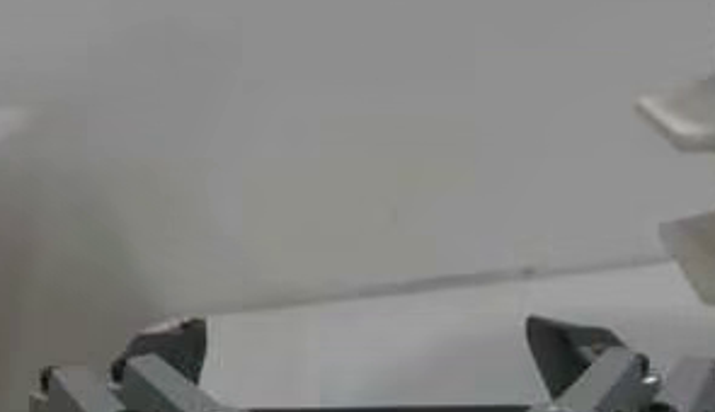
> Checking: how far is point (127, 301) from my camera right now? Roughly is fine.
72 cm.
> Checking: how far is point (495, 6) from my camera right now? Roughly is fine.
64 cm.
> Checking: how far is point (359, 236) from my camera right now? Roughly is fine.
70 cm.
